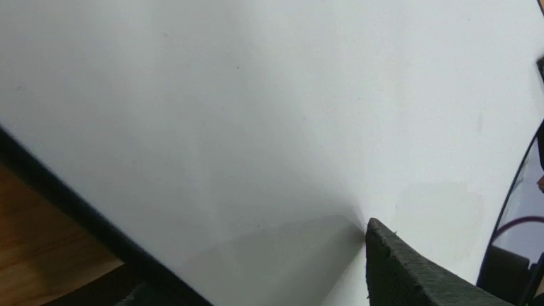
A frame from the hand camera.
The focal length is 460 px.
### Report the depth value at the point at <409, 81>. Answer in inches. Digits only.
6.7

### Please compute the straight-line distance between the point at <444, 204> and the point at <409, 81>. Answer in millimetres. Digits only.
64

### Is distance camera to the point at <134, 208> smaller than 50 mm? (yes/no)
No

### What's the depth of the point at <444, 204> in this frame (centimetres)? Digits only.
20.2

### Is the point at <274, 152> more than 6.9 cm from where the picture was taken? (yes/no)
Yes

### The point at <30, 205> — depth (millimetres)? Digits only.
110

